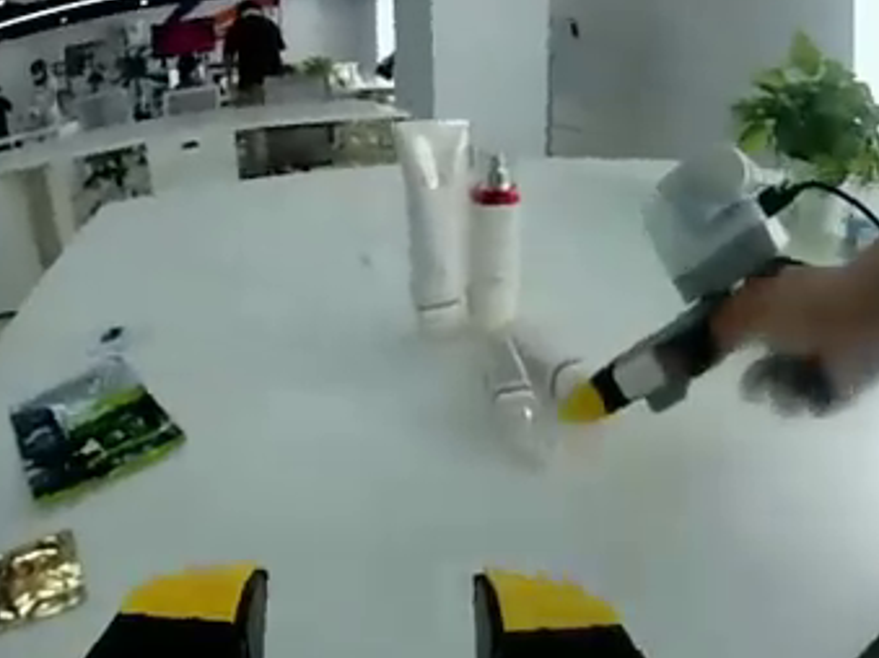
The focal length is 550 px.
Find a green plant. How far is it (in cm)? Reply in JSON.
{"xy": [812, 115], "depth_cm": 72.2}
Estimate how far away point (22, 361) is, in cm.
47.4
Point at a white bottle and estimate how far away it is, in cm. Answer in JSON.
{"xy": [496, 203], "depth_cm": 43.2}
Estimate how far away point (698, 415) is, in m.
0.361
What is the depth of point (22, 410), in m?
0.397
